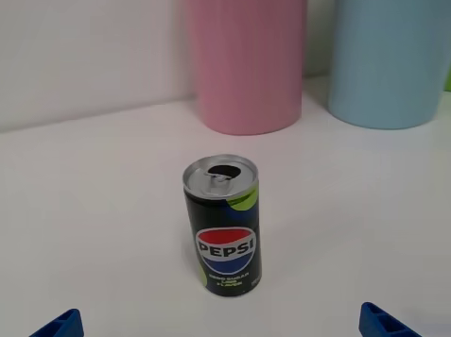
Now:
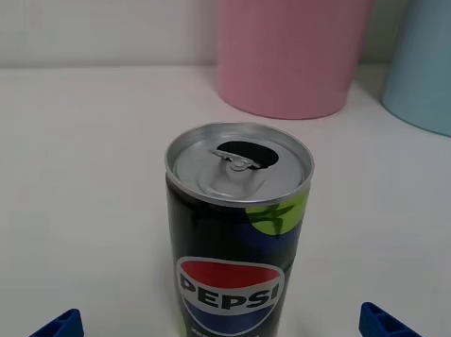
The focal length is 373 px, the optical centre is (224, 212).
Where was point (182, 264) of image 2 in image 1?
[199, 235]
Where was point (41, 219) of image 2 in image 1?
[96, 232]
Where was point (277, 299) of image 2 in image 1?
[254, 248]
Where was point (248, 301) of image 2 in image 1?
[237, 250]
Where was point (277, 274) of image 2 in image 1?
[250, 232]
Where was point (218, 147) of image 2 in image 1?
[208, 171]
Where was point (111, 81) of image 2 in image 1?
[116, 123]
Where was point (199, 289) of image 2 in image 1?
[210, 247]
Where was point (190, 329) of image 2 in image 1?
[208, 276]
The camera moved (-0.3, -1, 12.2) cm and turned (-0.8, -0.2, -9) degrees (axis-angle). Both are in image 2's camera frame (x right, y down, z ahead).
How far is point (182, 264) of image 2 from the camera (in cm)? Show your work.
Match in image 1: (199, 235)
Lens distortion: small
With the camera's turn undone = (199, 235) rotated by (0.8, 0.2, 9) degrees = (197, 226)
Shift in y = 226 - 264 = -38 px
Pixels from centre = 226 - 212 = 14 px
Depth = (focal length * move down - pixels from centre * move ahead) / shift = (373 * (-1) - 14 * 12.2) / (-38) = (-373 - 170.8) / (-38) = -543.8 / (-38) = 14.3 cm
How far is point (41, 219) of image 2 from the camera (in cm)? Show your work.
Match in image 1: (96, 232)
Lens distortion: small
With the camera's turn undone = (96, 232) rotated by (0.8, 0.2, 9) degrees = (96, 207)
Shift in x = 96 - 41 = 55 px
Pixels from centre = 96 - 224 = -128 px
Depth = (focal length * move right - pixels from centre * move ahead) / shift = (373 * (-0.3) - (-128) * 12.2) / 55 = (-111.9 - (-1561.6)) / 55 = 1449.7 / 55 = 26.4 cm
